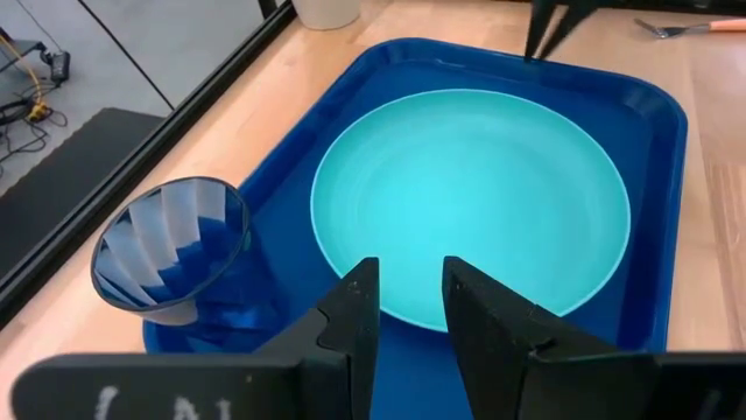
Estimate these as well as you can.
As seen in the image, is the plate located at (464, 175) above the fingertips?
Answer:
Yes.
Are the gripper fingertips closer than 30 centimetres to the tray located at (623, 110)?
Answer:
No.
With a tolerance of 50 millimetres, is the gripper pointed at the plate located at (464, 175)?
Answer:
No.
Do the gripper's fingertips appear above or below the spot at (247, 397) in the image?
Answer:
Above.
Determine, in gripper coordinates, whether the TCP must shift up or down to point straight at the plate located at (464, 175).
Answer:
down
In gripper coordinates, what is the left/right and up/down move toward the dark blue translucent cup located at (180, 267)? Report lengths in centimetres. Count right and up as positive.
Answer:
[-13.6, -6.0]
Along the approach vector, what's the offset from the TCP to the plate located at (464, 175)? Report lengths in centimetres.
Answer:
24.7
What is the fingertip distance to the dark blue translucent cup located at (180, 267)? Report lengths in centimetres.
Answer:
19.0
